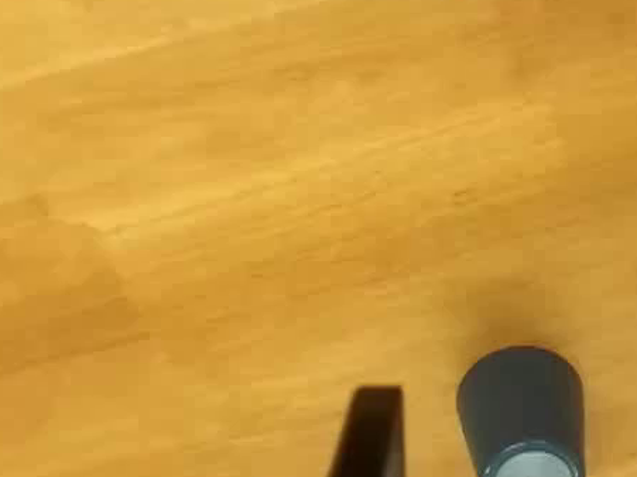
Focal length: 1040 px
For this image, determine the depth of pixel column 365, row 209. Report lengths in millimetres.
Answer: 577
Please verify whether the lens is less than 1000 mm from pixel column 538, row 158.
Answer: Yes.
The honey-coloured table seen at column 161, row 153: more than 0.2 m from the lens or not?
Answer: Yes.
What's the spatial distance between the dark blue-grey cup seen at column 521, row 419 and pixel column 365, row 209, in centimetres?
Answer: 14.4
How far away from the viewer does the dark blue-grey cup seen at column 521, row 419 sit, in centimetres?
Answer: 55.2
